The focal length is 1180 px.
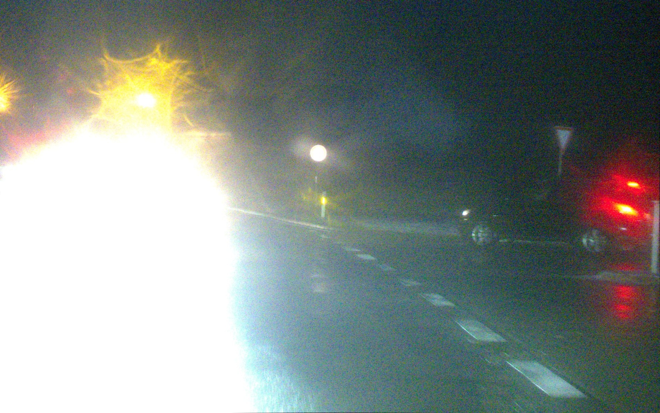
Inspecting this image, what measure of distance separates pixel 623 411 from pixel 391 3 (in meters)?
46.8

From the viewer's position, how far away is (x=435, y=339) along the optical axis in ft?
38.0

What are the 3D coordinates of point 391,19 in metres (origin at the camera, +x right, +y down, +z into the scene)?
(2.95, -8.38, 54.39)

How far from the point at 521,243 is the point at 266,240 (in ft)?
62.5

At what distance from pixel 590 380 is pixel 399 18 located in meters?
46.3

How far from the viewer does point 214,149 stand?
227 feet

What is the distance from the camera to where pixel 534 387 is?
29.0ft

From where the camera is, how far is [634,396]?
8598 mm

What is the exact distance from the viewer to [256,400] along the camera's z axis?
8289 millimetres

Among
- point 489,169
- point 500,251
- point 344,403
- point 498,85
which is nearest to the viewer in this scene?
point 344,403

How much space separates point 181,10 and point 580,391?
48704 mm

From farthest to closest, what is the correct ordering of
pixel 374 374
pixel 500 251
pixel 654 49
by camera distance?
pixel 654 49 > pixel 500 251 > pixel 374 374

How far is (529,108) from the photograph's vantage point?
30944 mm

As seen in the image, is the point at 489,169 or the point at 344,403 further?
the point at 489,169

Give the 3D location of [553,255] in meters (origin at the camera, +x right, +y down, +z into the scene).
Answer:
(5.95, 1.40, 31.01)

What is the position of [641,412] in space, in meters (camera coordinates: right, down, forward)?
(2.12, 1.41, 7.96)

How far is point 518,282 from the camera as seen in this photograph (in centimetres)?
1848

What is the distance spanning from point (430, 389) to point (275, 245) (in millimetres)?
36168

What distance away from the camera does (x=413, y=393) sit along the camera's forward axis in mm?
8559

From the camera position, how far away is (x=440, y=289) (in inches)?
663

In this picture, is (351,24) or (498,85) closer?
(498,85)

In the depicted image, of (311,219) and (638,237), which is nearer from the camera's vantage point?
(638,237)

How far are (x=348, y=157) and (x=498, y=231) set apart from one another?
1811 centimetres
